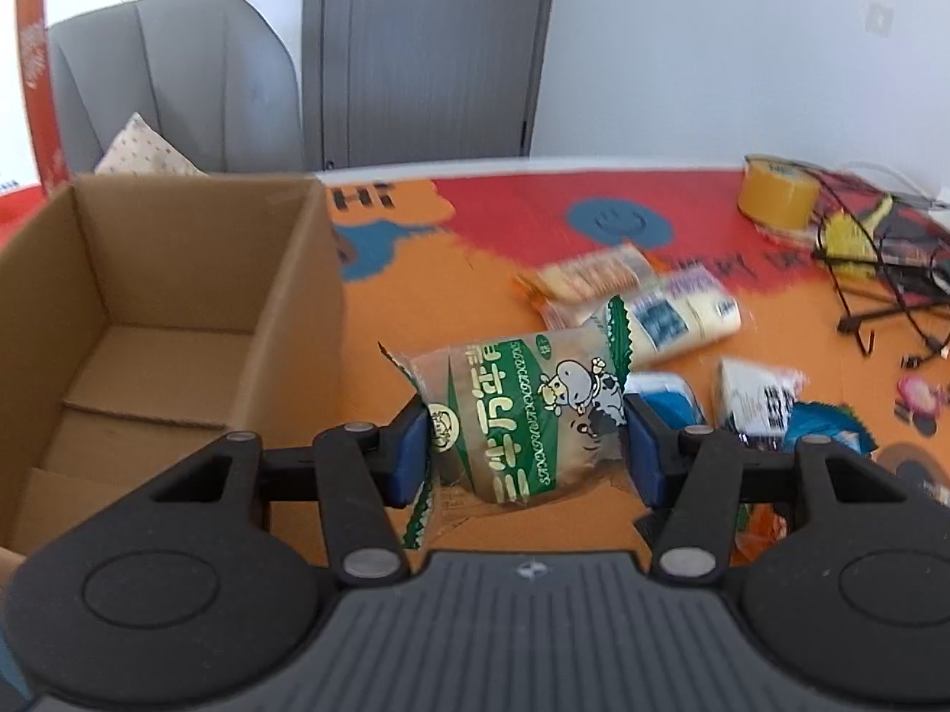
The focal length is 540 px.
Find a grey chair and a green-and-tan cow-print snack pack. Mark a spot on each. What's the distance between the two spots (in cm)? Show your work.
Grey chair: pixel (174, 82), depth ≈ 67.3 cm
Green-and-tan cow-print snack pack: pixel (522, 408), depth ≈ 13.0 cm
Offset in the image plane ≈ 65.0 cm
Depth offset = 67.3 - 13.0 = 54.3 cm
Distance = √(offset in the image plane² + depth offset²) = √(65.0² + 54.3²) = 84.7 cm
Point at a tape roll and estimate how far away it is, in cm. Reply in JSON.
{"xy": [779, 195], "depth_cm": 47.2}
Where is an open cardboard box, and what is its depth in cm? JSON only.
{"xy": [138, 299], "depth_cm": 24.5}
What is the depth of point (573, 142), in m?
1.749
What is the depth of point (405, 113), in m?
1.824
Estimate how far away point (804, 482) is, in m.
0.078
